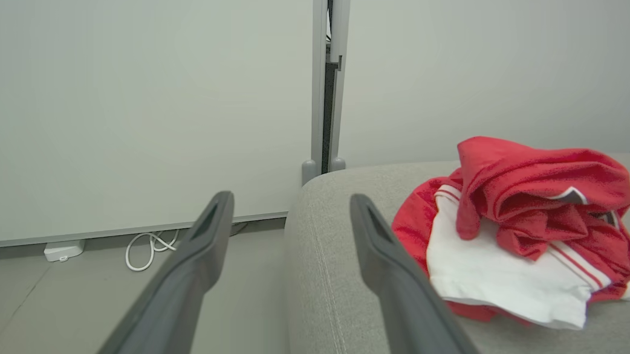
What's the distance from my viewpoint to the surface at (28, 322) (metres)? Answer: About 0.581 m from the camera.
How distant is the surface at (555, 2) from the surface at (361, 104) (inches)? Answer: ~19.6 in
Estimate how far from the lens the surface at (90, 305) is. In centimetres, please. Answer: Around 63.1 cm.
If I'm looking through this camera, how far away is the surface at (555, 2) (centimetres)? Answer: Its depth is about 69.6 cm.
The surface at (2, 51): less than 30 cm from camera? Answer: no
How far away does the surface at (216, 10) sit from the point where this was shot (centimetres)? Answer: Estimated at 57.3 cm.
